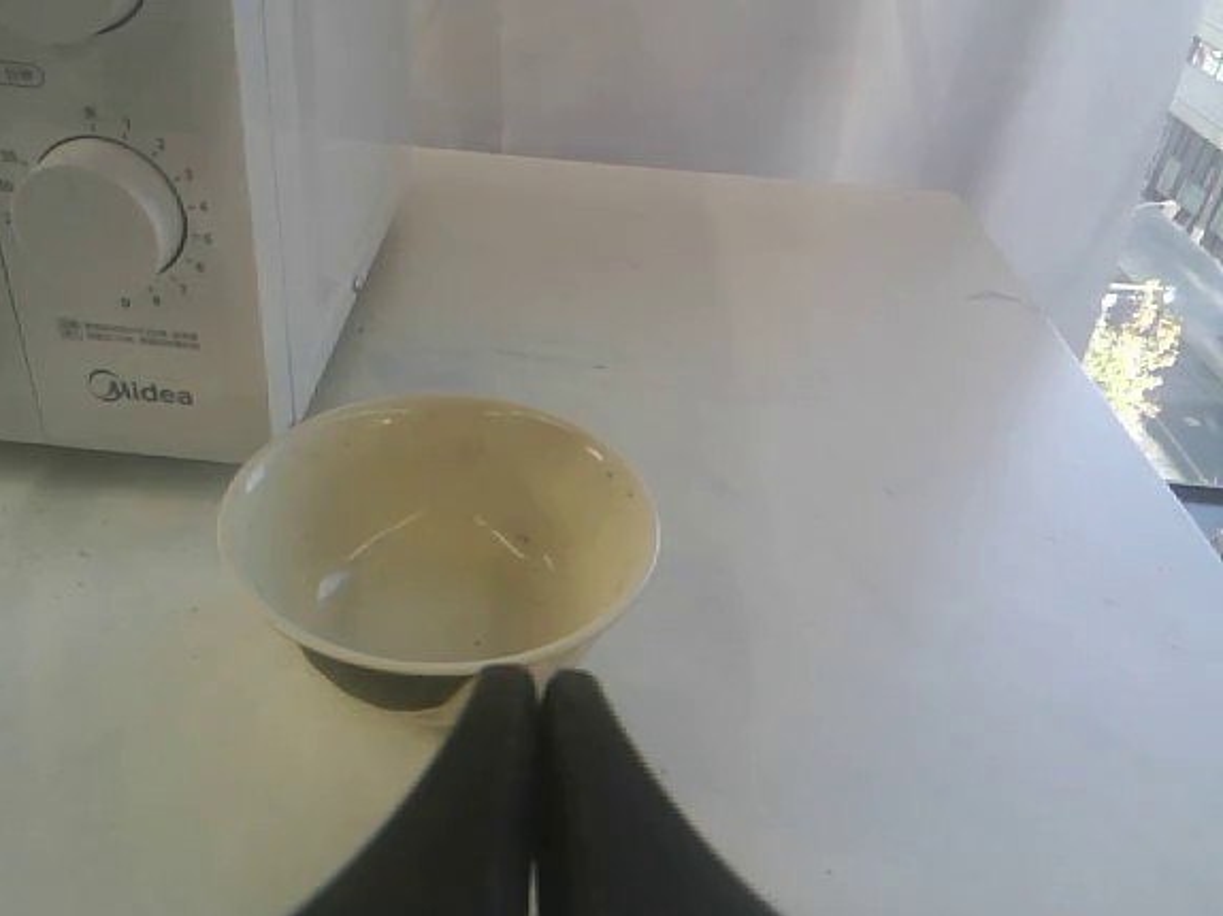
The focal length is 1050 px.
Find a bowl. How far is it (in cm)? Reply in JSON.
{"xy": [439, 535], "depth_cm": 37.9}
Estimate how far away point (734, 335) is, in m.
0.528
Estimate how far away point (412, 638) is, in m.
0.343
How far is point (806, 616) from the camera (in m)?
0.368
